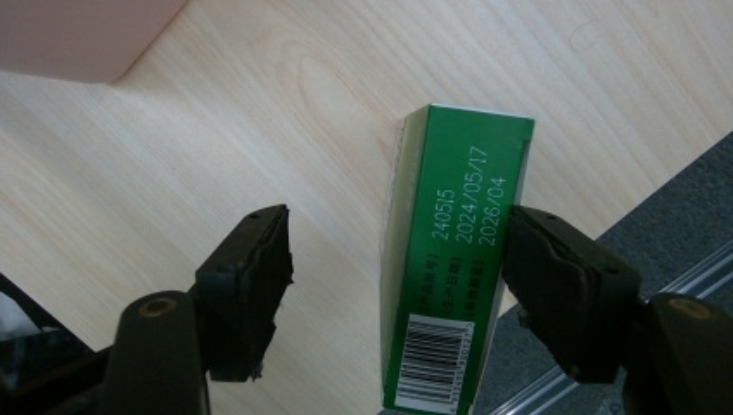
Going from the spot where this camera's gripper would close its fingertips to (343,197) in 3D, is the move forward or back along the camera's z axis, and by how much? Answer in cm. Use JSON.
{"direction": "forward", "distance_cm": 13.4}

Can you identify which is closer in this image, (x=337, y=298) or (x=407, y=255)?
(x=407, y=255)

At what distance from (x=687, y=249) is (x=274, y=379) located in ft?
3.336

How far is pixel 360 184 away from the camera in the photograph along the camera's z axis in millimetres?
244

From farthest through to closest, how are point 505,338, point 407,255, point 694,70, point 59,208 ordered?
1. point 505,338
2. point 59,208
3. point 694,70
4. point 407,255

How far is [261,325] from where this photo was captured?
0.081 m

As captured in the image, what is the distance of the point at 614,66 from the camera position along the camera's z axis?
0.732 feet

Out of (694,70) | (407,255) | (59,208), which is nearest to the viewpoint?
(407,255)

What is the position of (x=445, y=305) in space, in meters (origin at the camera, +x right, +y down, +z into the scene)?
(0.025, 0.032, 0.121)

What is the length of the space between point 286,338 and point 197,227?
0.099 metres

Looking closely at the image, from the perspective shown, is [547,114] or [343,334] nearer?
[547,114]

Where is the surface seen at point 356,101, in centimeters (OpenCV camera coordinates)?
(-0.6, -6.6, 23.3)

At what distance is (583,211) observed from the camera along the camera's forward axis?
0.791 ft

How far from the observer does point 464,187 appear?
0.347 ft

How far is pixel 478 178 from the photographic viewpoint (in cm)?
9.3

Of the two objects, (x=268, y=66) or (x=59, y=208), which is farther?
(x=59, y=208)

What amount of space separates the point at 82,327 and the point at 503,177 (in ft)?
1.033

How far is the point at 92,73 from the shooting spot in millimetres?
207

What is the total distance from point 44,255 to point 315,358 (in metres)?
0.204

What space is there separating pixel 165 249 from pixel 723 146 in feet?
3.576

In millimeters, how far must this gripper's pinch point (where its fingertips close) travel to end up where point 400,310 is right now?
29

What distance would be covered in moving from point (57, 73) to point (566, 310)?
0.242 m

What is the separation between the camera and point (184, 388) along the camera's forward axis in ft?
0.163

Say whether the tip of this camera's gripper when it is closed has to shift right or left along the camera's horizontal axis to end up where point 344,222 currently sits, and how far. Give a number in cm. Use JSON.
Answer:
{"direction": "left", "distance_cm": 2.3}

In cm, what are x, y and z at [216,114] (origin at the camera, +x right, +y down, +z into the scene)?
(-9.5, -5.8, 23.8)

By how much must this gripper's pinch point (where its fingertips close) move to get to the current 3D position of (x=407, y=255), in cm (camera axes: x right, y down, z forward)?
(0.4, 0.9, 0.6)

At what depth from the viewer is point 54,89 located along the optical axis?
238 mm
